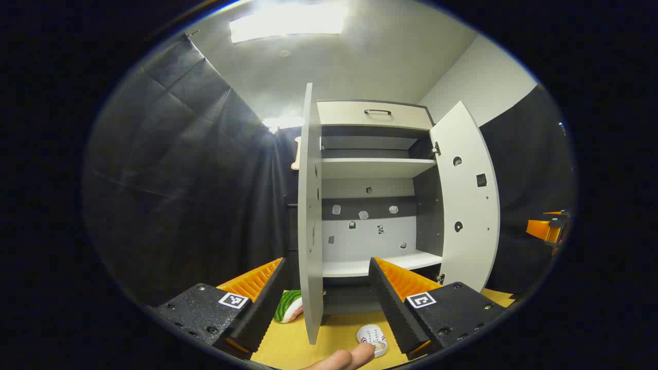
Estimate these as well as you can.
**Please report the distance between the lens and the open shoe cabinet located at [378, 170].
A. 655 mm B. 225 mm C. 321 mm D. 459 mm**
A

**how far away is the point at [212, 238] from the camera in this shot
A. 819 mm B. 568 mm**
B

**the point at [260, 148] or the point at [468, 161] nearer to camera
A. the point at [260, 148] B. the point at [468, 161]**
B

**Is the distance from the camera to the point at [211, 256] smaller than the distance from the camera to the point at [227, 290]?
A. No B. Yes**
A

